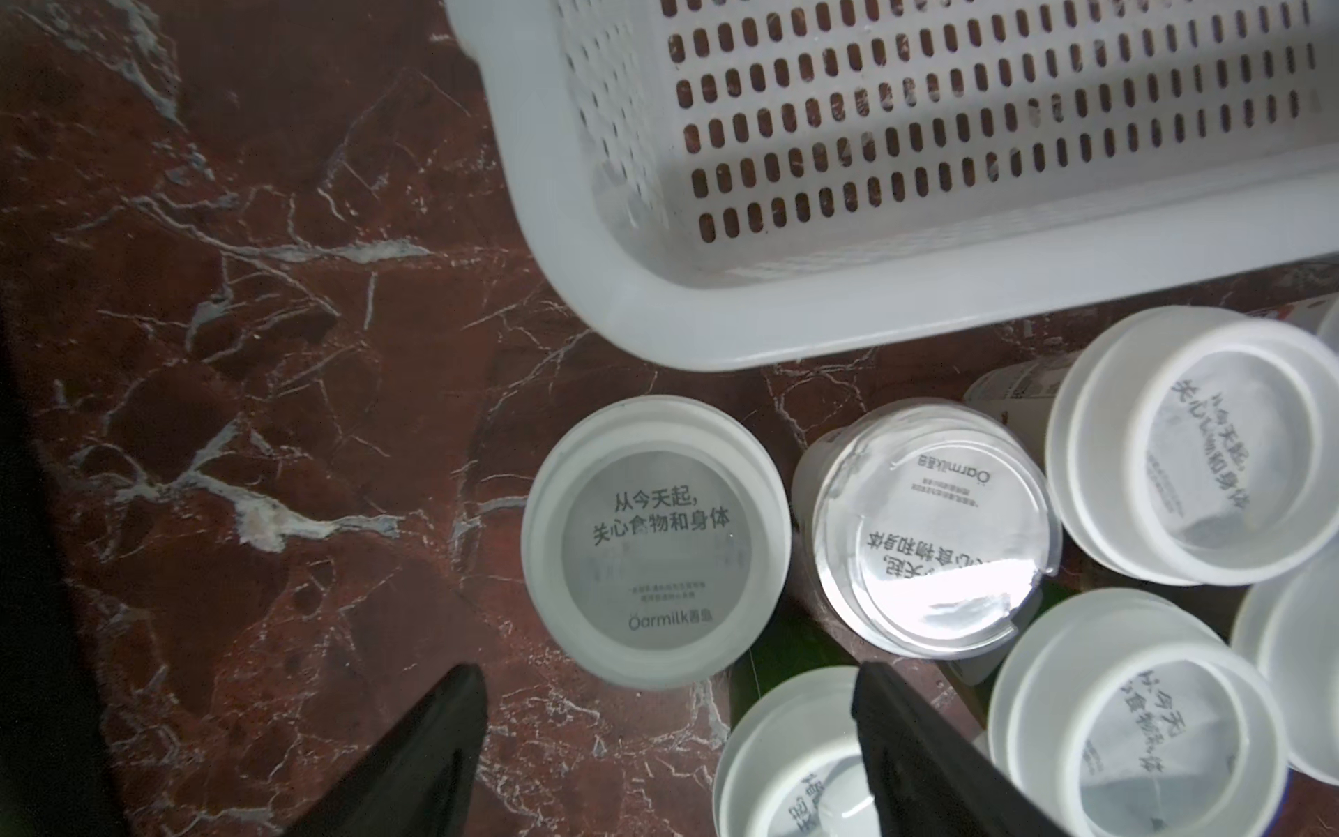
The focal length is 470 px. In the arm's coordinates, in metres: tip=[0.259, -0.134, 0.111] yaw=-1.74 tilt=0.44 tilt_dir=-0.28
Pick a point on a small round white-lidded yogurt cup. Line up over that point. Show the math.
Small round white-lidded yogurt cup: pixel (657, 521)
Going straight down, the gripper lands at: (662, 610)
Gap right in the image: about -0.001 m
Gap up in the image: about 0.023 m
Image right, in the arm's axes = (cos(yaw), sin(yaw)) = (cos(-1.74), sin(-1.74)) = (-0.168, -0.986)
Image up, in the arm's axes = (-sin(yaw), cos(yaw)) = (0.986, -0.168)
Move = gap right * image right + gap up * image up = -0.001 * (-0.168, -0.986) + 0.023 * (0.986, -0.168) = (0.023, -0.003) m
Goal = tip + move = (0.259, -0.134) + (0.023, -0.003) = (0.282, -0.137) m
Distance to move = sqrt(0.023^2 + (-0.003)^2) = 0.023 m
Lined up before the move (within 0.02 m)? 0.023 >= 0.02, so no
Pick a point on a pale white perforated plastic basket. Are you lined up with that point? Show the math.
Pale white perforated plastic basket: pixel (792, 178)
Going straight down, the gripper lands at: (662, 610)
Gap right in the image: about 0.053 m
Gap up in the image: about 0.135 m
Image right, in the arm's axes = (cos(yaw), sin(yaw)) = (cos(-1.74), sin(-1.74)) = (-0.168, -0.986)
Image up, in the arm's axes = (-sin(yaw), cos(yaw)) = (0.986, -0.168)
Move = gap right * image right + gap up * image up = 0.053 * (-0.168, -0.986) + 0.135 * (0.986, -0.168) = (0.124, -0.075) m
Goal = tip + move = (0.259, -0.134) + (0.124, -0.075) = (0.383, -0.209) m
Distance to move = sqrt(0.124^2 + (-0.075)^2) = 0.145 m
Lined up (within 0.02 m)? 0.145 >= 0.02, so no
